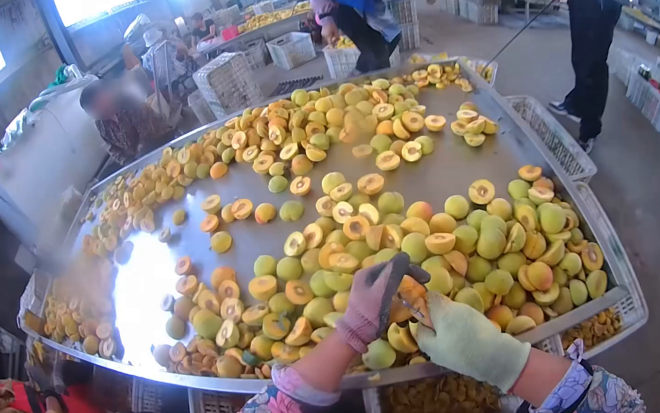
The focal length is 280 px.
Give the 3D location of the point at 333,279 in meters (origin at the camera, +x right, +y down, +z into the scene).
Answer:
(0.006, 0.134, 0.503)

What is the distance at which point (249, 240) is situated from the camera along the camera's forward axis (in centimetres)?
73.5

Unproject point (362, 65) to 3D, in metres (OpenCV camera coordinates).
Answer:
(0.178, -0.837, 1.504)

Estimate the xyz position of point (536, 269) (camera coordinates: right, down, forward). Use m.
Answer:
(0.372, 0.113, 0.396)

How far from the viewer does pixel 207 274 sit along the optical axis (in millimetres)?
687

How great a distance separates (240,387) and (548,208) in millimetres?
719

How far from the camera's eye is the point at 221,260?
70.5 centimetres

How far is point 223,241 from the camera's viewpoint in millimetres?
704

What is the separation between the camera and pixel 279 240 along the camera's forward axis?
73.2 cm

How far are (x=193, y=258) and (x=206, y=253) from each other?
6.0 centimetres

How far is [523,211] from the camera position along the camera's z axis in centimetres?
48.6

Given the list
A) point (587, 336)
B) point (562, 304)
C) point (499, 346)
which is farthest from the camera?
point (587, 336)

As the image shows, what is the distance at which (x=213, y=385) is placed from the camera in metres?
0.442

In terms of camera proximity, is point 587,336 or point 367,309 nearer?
point 367,309

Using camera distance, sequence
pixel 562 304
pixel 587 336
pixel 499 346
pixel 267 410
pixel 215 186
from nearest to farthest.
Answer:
pixel 499 346 → pixel 267 410 → pixel 562 304 → pixel 587 336 → pixel 215 186

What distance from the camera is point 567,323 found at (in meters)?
0.321

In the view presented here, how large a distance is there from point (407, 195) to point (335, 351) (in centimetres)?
49.8

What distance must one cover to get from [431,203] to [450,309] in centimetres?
44.1

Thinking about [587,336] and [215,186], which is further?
[215,186]

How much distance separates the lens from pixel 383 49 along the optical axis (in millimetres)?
1346

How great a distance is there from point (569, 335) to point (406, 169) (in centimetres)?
69.3

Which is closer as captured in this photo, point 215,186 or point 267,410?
point 267,410

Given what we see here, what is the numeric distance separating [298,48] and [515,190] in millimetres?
2593
